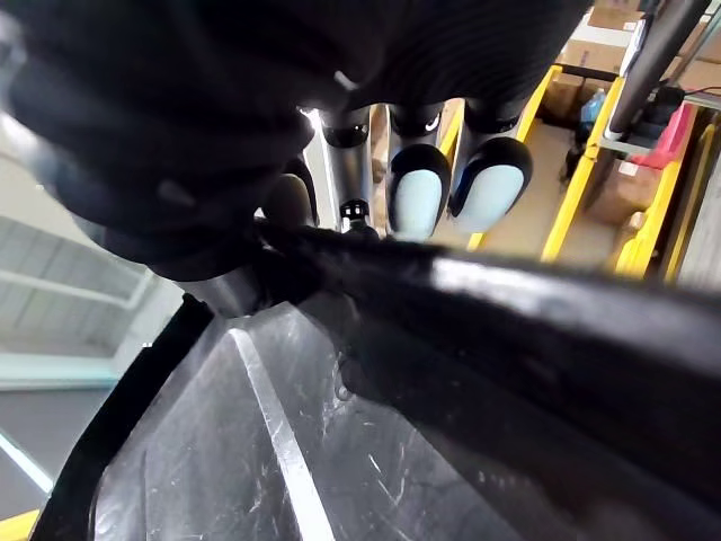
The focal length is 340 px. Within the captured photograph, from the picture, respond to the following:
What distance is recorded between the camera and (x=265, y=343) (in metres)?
0.089

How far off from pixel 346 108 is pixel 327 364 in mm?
53

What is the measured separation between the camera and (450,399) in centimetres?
6.4

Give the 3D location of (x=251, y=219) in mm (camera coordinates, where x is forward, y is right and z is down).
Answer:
(68, -20, -13)

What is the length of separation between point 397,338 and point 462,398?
1.7 centimetres

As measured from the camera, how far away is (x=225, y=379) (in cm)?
11.6

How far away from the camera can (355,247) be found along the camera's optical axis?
0.232 feet

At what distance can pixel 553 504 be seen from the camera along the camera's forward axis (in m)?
0.061

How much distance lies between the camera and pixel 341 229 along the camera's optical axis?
15.3cm

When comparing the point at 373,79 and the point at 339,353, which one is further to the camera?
the point at 339,353

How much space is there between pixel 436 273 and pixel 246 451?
0.075 metres

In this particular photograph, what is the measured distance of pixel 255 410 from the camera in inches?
3.83

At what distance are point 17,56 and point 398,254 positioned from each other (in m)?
0.059

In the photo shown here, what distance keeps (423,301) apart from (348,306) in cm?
2.0

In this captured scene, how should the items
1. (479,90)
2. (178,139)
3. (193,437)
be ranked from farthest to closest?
(193,437), (479,90), (178,139)

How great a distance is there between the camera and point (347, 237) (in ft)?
0.239

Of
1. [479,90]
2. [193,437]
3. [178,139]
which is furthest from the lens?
[193,437]

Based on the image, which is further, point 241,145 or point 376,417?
point 376,417

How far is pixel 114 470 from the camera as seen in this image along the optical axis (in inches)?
5.31

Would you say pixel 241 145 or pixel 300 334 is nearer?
pixel 241 145

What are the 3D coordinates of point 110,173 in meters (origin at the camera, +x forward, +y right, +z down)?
(0.048, -0.033, -0.015)

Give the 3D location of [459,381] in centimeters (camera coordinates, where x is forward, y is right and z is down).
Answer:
(6.1, 1.9, 1.8)

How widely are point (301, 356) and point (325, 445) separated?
0.073 feet
